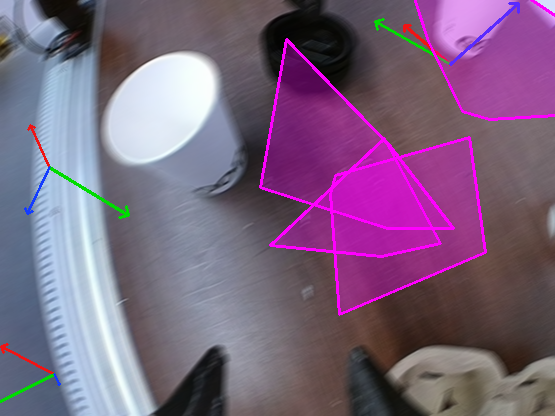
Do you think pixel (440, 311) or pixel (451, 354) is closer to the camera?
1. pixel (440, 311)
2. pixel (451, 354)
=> 2.
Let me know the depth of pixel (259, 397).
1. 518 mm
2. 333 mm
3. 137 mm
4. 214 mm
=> 4.
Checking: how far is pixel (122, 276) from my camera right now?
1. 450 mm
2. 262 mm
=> 2.
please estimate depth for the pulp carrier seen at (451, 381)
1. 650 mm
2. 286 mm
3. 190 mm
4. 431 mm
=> 3.
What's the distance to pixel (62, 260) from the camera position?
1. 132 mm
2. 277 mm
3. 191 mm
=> 2.
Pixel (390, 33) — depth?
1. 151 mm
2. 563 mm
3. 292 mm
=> 3.
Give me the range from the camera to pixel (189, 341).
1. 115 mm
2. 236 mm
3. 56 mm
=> 2.
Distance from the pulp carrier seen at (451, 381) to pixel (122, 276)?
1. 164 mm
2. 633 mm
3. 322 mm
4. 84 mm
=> 3.
